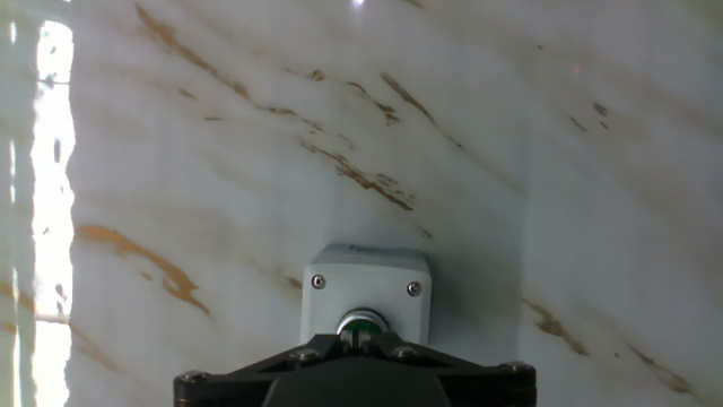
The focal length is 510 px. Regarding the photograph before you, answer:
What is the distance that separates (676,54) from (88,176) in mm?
388

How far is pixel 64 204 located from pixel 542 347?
1.096ft

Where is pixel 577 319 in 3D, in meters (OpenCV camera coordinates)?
(0.138, 0.078, 0.332)

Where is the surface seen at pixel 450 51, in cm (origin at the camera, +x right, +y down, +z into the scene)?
(5.5, -9.4, 32.7)

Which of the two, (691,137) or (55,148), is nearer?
(691,137)

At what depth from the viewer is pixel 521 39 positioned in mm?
323

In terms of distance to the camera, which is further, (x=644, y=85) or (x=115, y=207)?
(x=115, y=207)

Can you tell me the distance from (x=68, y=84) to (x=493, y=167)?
28.8 cm

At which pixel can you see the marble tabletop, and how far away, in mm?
(203, 147), 341 mm

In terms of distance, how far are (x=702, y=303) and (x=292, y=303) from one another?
264 mm

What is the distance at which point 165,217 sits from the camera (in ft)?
1.133

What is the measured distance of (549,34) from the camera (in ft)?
1.057

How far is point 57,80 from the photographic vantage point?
0.345 m

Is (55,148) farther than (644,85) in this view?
Yes

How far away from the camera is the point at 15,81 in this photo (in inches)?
13.66

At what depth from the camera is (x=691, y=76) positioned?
0.318 metres

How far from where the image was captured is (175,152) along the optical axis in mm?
342

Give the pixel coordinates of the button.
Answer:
(360, 328)

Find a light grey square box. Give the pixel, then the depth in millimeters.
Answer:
[364,277], 270 millimeters

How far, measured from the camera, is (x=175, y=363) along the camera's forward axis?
351 mm
